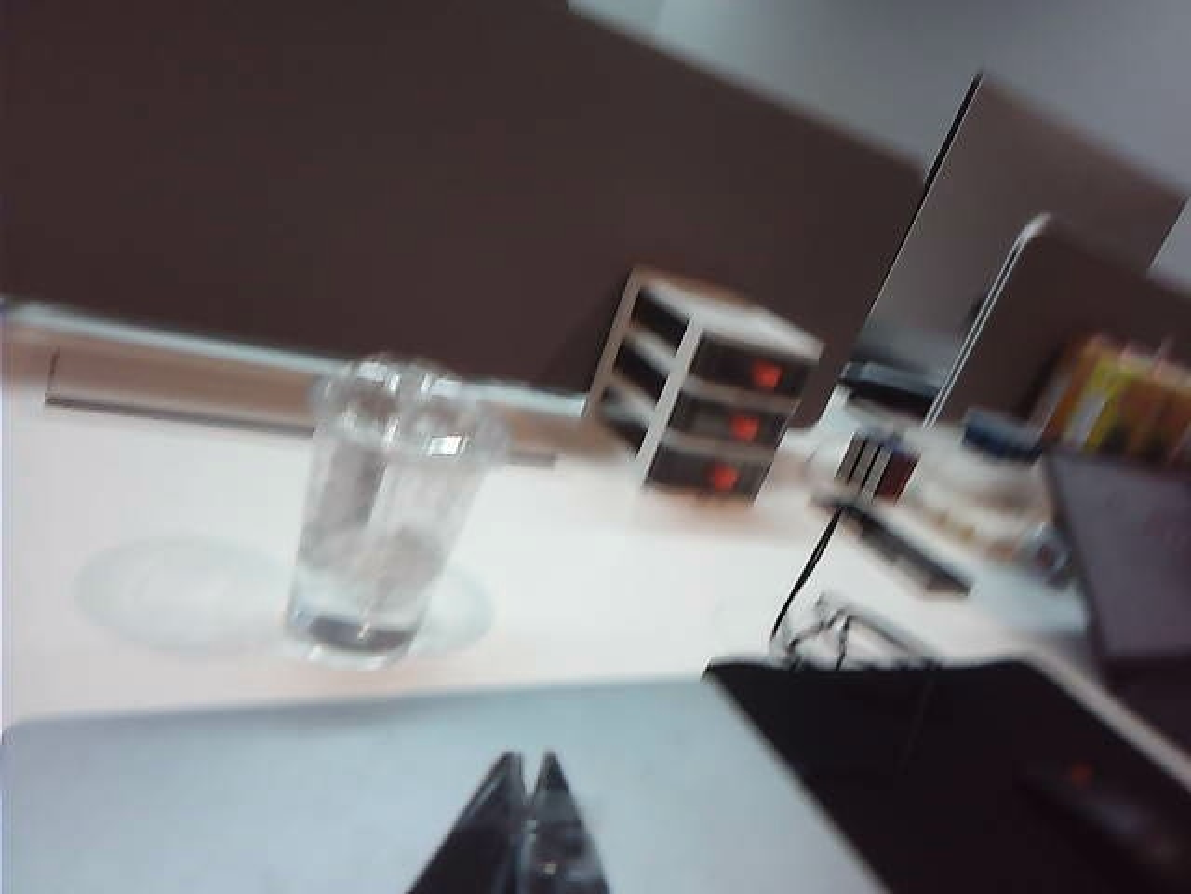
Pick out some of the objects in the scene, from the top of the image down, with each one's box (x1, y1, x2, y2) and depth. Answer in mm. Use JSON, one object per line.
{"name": "black computer monitor", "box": [858, 76, 1185, 386], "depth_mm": 1292}
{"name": "black computer monitor", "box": [927, 216, 1191, 423], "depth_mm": 1091}
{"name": "small drawer organizer", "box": [586, 268, 821, 499], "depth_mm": 714}
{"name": "clear glass cup", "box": [287, 356, 506, 667], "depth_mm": 359}
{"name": "dark laptop", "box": [1046, 453, 1191, 751], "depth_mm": 779}
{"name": "black mat", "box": [709, 663, 1191, 894], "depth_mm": 490}
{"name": "silver laptop", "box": [0, 682, 878, 894], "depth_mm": 379}

